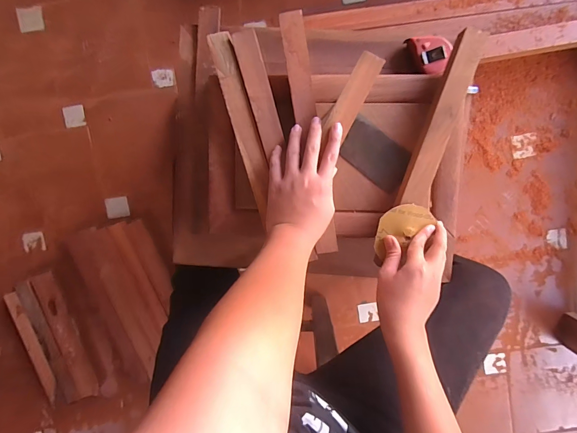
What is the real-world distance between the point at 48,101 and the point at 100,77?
7.72 inches

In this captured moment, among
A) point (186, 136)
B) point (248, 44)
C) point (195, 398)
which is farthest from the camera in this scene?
point (186, 136)

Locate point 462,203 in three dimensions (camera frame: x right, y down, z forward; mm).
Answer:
(539, -39, 1051)

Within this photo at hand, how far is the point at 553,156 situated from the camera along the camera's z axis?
3.369ft

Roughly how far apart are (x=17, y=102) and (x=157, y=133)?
0.498 meters

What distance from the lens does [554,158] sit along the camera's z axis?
102.9cm

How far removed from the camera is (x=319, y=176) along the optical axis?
42.6 cm

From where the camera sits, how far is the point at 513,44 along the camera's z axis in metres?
0.900

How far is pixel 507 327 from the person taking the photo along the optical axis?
109.9 cm

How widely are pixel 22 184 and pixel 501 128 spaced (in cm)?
155.1

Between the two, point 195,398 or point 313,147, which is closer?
point 195,398

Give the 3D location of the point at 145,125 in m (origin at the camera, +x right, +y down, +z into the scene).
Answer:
(-0.462, -0.293, 1.097)

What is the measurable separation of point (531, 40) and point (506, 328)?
85.3 centimetres

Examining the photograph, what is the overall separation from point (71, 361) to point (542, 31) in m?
1.706

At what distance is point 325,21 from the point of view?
97.9 centimetres

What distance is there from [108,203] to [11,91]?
1.676 feet

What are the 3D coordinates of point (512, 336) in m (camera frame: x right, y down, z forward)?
(0.722, 0.388, 1.096)

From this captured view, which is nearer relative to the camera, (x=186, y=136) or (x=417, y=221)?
(x=417, y=221)

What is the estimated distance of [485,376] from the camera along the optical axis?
1.112m

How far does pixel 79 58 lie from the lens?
3.555ft

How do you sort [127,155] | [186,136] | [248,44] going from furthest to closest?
[127,155] → [186,136] → [248,44]

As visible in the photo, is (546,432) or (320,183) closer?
(320,183)

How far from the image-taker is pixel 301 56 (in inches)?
18.31
